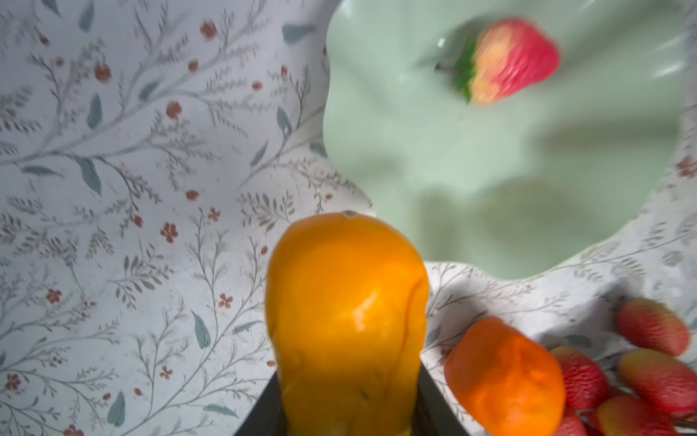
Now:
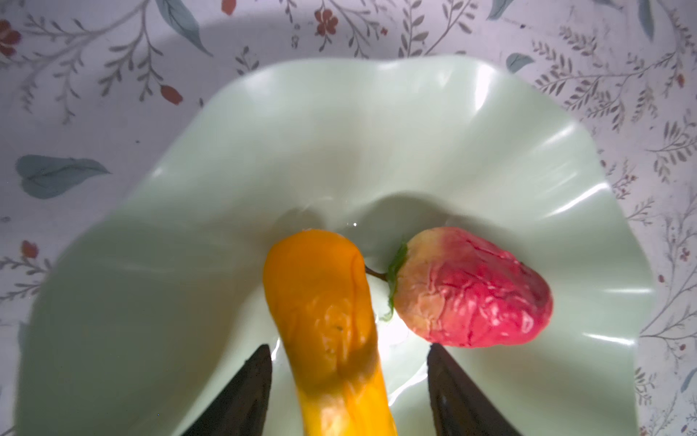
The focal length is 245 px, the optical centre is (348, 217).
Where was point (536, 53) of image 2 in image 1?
out of view
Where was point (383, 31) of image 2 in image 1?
out of view
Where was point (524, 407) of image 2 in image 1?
[584, 157]
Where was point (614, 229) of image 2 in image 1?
out of view
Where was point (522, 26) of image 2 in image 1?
out of view
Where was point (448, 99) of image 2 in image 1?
out of view
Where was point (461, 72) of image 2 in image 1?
out of view
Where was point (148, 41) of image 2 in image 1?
out of view
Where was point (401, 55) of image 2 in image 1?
out of view
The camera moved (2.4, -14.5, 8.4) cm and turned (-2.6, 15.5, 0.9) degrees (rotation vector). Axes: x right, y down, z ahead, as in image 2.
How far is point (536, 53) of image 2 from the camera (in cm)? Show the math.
Match in image 1: out of view, so can't triangulate
Depth ≈ 16.3 cm
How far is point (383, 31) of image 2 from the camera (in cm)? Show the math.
Match in image 1: out of view, so can't triangulate
Depth ≈ 13.8 cm
